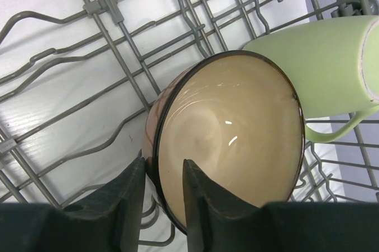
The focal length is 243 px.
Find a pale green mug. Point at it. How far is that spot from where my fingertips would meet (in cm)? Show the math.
Where the fingertips would meet: pixel (163, 162), depth ≈ 14.9 cm
Pale green mug: pixel (335, 61), depth ≈ 14.9 cm
Forward = object depth - fingertip depth = 14.9 - 14.9 = 0.0 cm
Right of the fingertips ≈ 10.7 cm
Down from the fingertips ≈ -6.3 cm
Total distance = √(forward² + right² + down²) = √(0.0² + 10.7² + (-6.3)²) = 12.4 cm
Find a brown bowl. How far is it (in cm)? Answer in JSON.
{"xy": [235, 122], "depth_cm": 18.9}
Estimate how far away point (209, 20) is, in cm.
22.8
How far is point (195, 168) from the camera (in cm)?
12.2
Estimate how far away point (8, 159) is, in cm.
16.8
